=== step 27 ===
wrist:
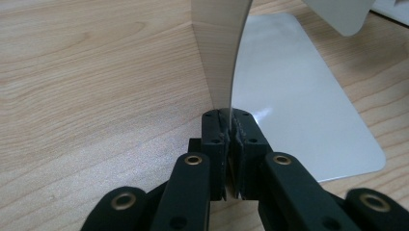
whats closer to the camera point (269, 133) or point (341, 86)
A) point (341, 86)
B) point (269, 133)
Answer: B
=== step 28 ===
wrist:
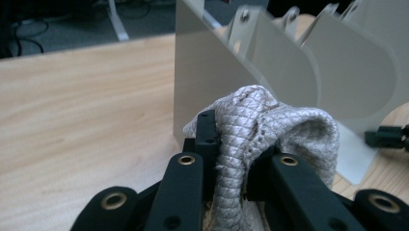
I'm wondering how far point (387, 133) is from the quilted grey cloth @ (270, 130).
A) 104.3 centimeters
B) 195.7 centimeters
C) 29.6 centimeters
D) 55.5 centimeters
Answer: C
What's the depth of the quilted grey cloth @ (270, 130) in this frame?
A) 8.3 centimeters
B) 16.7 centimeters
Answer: A
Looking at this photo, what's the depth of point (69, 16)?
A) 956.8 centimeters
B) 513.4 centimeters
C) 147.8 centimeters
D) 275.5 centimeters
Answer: C
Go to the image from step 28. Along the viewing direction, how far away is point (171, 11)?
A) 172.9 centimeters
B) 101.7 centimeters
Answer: A
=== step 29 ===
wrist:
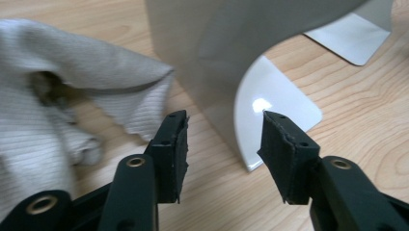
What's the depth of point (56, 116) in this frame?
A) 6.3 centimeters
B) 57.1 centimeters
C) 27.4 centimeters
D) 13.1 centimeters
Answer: D
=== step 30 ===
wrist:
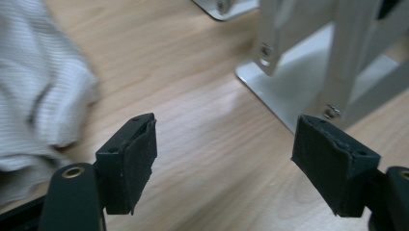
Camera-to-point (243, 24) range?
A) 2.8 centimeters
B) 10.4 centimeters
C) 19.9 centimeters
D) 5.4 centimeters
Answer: C
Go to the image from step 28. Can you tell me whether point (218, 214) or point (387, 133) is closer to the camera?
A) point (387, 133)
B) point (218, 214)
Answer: B
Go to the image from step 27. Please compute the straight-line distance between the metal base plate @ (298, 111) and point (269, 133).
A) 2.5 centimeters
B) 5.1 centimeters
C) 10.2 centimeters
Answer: A
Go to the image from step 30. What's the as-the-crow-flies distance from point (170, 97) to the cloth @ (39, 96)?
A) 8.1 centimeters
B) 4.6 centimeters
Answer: A
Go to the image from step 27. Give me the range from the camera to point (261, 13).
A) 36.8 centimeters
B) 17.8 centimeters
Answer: B
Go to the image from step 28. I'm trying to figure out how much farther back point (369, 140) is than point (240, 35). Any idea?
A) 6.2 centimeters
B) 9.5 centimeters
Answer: B
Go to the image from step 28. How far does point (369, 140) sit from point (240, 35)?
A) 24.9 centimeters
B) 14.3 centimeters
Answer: A
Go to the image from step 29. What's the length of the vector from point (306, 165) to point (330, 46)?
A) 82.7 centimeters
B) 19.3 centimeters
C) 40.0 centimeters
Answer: B
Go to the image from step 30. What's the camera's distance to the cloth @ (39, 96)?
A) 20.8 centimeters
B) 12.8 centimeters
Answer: B
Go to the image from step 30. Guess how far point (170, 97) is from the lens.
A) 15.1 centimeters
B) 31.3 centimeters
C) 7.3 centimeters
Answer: A
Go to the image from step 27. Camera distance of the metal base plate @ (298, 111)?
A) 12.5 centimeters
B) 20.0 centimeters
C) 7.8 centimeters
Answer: A
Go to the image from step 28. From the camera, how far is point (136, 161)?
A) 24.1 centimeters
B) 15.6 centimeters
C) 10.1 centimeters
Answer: A
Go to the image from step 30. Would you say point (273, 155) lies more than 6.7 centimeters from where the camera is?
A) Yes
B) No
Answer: A
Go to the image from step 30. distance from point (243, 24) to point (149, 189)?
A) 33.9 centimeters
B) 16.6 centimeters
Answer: B
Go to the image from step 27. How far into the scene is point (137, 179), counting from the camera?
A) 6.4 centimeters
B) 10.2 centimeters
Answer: B
